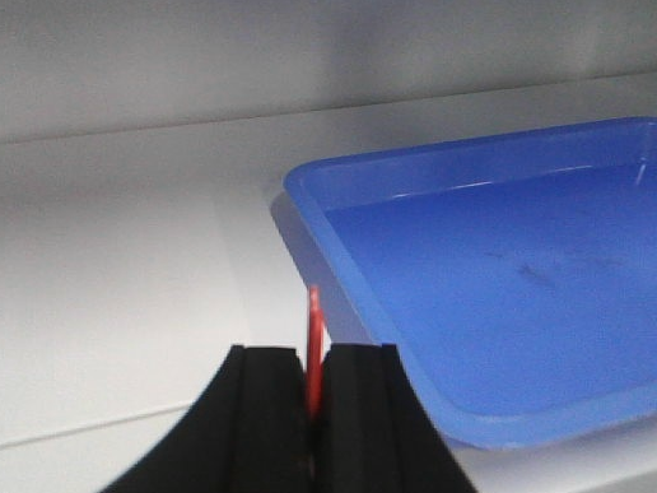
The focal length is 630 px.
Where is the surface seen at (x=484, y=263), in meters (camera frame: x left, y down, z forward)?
(-0.093, 0.010, 0.378)

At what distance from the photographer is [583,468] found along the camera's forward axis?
0.267 meters

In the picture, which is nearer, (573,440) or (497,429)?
(497,429)

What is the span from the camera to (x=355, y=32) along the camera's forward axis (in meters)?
0.594

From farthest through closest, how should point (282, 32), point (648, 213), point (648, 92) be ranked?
1. point (648, 92)
2. point (282, 32)
3. point (648, 213)

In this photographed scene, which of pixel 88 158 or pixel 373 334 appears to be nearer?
pixel 373 334

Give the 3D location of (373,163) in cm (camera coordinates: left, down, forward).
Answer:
(-3.1, -5.8, 43.7)

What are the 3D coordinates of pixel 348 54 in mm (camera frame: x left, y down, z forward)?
(-19, -185, 602)

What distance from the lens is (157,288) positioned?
1.195 ft

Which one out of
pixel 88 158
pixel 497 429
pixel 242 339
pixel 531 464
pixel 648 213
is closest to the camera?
pixel 497 429

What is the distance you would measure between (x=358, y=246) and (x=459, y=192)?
0.104 m

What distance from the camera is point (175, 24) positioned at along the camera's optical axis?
54.5 cm

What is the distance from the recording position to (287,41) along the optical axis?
0.580 meters

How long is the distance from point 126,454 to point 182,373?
49 millimetres

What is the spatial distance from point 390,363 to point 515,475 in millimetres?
185

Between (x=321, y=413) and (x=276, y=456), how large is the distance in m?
0.014

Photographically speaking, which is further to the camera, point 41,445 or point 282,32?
point 282,32

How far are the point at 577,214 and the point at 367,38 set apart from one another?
28.0cm

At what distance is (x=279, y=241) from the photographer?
408mm

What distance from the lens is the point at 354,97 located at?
0.626m

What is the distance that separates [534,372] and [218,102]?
403mm

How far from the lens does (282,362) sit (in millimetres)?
109

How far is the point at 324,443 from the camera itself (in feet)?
0.291
